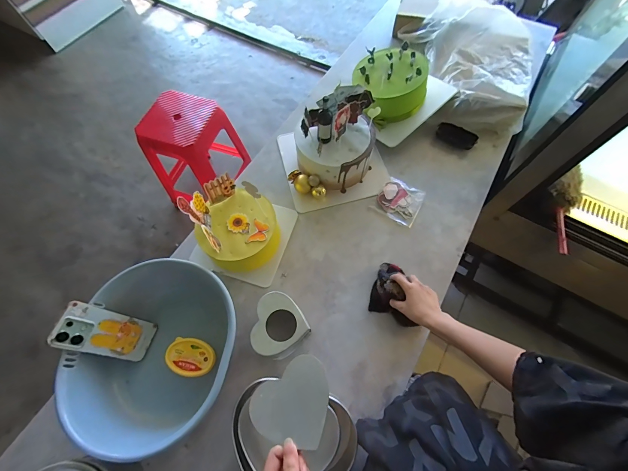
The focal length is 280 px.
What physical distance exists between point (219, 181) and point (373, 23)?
35.01 inches

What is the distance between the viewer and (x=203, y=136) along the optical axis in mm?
1109

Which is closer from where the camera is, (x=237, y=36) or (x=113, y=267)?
(x=113, y=267)

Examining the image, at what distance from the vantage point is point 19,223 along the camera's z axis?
1.443 meters

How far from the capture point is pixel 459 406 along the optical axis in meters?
0.389

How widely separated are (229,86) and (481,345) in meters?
2.011

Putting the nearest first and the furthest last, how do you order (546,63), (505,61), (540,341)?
(505,61)
(546,63)
(540,341)

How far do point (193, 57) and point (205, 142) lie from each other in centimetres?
128.1

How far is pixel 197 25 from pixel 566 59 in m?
2.333

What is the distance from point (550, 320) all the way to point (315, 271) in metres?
1.161

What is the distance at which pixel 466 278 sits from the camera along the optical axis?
1.214m

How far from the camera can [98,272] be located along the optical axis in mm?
1345

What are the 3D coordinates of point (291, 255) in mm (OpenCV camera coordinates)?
(-54, 48, 675)

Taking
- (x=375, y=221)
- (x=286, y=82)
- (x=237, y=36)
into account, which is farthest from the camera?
(x=237, y=36)

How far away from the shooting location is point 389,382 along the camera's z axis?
56.4 cm

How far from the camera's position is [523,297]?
1224 mm

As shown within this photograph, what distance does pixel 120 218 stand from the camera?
1.517 m

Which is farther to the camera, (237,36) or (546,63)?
(237,36)

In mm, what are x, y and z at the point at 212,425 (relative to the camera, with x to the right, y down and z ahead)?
(-191, 358, 533)

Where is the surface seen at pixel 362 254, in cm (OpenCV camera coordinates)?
(11.7, 4.6, 67.6)

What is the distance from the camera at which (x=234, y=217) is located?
0.627 m

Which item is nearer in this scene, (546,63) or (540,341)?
(546,63)

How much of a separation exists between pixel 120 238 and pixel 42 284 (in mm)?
367
